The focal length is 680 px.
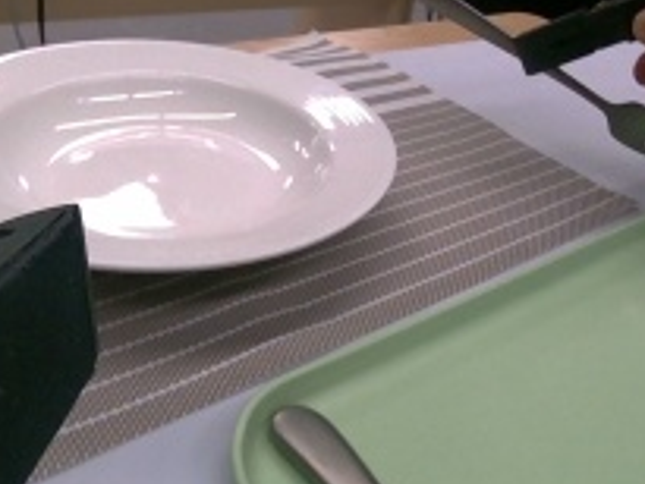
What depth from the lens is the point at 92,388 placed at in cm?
22.4

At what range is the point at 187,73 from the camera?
372 mm

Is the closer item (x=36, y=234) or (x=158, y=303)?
(x=36, y=234)

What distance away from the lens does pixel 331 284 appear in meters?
0.28

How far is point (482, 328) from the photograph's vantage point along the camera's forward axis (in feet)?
0.87

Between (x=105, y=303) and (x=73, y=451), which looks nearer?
(x=73, y=451)

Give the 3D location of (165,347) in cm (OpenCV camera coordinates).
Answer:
(-5.5, 3.7, 24.2)

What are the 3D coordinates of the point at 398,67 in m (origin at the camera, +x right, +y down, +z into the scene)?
(0.057, -0.130, 0.502)

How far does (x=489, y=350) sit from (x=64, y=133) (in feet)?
0.73

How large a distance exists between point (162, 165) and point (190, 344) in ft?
0.39

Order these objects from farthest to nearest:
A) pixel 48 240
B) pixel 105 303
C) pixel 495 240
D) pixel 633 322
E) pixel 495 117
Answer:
pixel 495 117 > pixel 495 240 > pixel 633 322 > pixel 105 303 > pixel 48 240

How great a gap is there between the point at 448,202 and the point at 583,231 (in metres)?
0.07

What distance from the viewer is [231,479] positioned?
0.19m

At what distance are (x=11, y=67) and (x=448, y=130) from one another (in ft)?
0.81

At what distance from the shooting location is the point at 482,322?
0.27 m

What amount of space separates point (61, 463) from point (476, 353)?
145 millimetres

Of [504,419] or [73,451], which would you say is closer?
[73,451]

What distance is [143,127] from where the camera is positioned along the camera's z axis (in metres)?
0.35

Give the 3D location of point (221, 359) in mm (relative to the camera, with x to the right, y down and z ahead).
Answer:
(-35, 41, 240)

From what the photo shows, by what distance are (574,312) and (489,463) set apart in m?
0.09

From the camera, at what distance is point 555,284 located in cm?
29.3

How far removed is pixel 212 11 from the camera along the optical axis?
5.533 ft

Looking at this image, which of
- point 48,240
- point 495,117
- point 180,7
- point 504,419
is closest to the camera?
point 48,240
